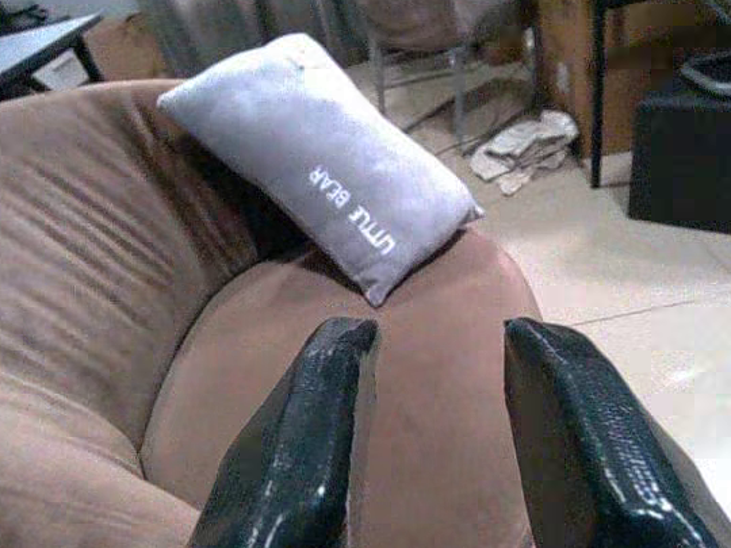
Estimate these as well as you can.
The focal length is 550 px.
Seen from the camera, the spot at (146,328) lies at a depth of 746 mm.
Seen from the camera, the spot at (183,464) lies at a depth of 620 mm.
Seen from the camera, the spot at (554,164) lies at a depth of 1571 mm.
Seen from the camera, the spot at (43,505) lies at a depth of 365 mm.
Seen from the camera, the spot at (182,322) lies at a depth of 822 mm.
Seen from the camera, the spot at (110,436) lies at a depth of 593 mm.
